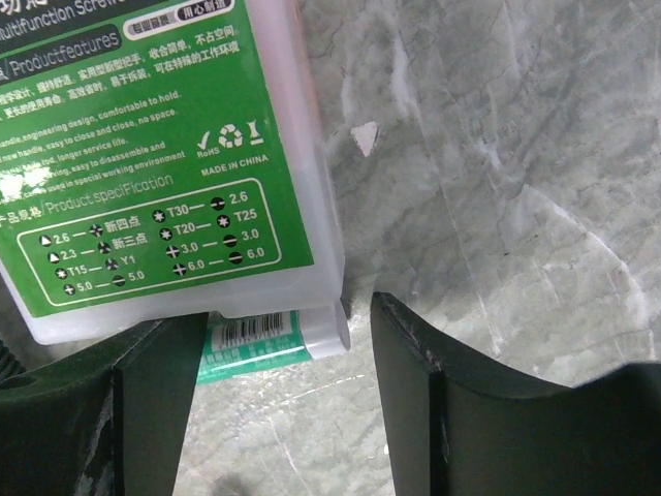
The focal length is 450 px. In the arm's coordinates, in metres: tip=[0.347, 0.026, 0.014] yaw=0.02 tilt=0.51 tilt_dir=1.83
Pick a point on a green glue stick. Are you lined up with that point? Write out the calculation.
Green glue stick: pixel (260, 343)
Where the gripper would land: (289, 302)
Error right in the picture: about -0.006 m
Error up in the picture: about -0.008 m
Picture right, in the arm's axes = (cos(yaw), sin(yaw)) = (cos(0.02), sin(0.02)) = (1.000, 0.020)
Picture up, in the arm's axes = (-sin(yaw), cos(yaw)) = (-0.020, 1.000)
Move = error right * picture right + error up * picture up = -0.006 * (1.000, 0.020) + (-0.008) * (-0.020, 1.000) = (-0.006, -0.008) m
Target = tip + move = (0.347, 0.026) + (-0.006, -0.008) = (0.341, 0.018) m
Length of the move = sqrt((-0.006)^2 + (-0.008)^2) = 0.010 m
Lined up (within 0.02 m)? 0.010 < 0.02, so yes
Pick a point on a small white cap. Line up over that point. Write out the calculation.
Small white cap: pixel (324, 328)
Where the gripper would land: (289, 302)
Error right in the picture: about 0.013 m
Error up in the picture: about -0.002 m
Picture right, in the arm's axes = (cos(yaw), sin(yaw)) = (cos(0.02), sin(0.02)) = (1.000, 0.020)
Picture up, in the arm's axes = (-sin(yaw), cos(yaw)) = (-0.020, 1.000)
Move = error right * picture right + error up * picture up = 0.013 * (1.000, 0.020) + (-0.002) * (-0.020, 1.000) = (0.013, -0.002) m
Target = tip + move = (0.347, 0.026) + (0.013, -0.002) = (0.360, 0.024) m
Length of the move = sqrt(0.013^2 + (-0.002)^2) = 0.013 m
Already lined up (within 0.02 m)? 0.013 < 0.02, so yes
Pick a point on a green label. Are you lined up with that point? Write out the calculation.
Green label: pixel (105, 128)
Where the gripper would land: (289, 302)
Error right in the picture: about -0.031 m
Error up in the picture: about 0.061 m
Picture right, in the arm's axes = (cos(yaw), sin(yaw)) = (cos(0.02), sin(0.02)) = (1.000, 0.020)
Picture up, in the arm's axes = (-sin(yaw), cos(yaw)) = (-0.020, 1.000)
Move = error right * picture right + error up * picture up = -0.031 * (1.000, 0.020) + 0.061 * (-0.020, 1.000) = (-0.032, 0.060) m
Target = tip + move = (0.347, 0.026) + (-0.032, 0.060) = (0.315, 0.086) m
Length of the move = sqrt((-0.032)^2 + 0.060^2) = 0.068 m
Lined up (within 0.02 m)? 0.068 >= 0.02, so no
